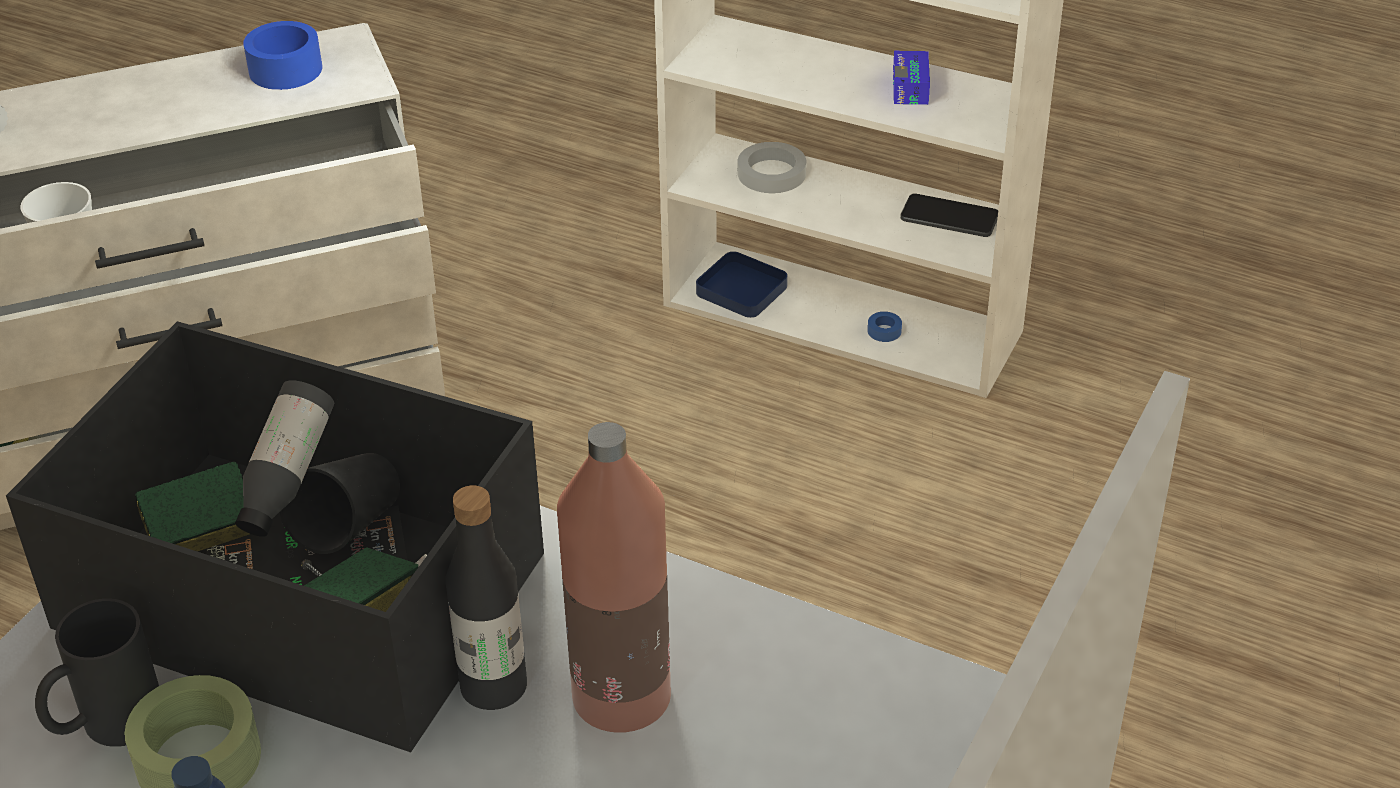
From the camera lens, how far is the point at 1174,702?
8.687 ft

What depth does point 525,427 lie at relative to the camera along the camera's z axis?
1782 millimetres

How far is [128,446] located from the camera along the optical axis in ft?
6.130

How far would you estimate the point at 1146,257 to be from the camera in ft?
11.109

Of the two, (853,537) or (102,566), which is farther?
(853,537)

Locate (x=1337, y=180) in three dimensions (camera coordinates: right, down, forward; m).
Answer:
(1.140, -0.382, 3.551)

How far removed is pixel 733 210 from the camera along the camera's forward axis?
10.197 feet

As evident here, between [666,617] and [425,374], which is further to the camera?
[425,374]

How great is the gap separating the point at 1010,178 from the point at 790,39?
44.5 cm

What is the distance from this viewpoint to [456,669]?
5.802 ft

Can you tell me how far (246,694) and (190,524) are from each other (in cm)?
17.2

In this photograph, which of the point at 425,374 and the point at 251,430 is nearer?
the point at 251,430

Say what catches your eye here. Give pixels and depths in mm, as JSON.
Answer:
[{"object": "bottle", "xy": [615, 587], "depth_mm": 1614}, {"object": "mug", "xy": [100, 677], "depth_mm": 1669}]

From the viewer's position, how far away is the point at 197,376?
1.934 meters

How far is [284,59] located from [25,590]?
84.6 centimetres

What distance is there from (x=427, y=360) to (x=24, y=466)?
57.0cm

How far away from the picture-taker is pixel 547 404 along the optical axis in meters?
3.117

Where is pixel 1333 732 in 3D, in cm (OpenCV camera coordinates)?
(83.1, 44.4, 260.6)
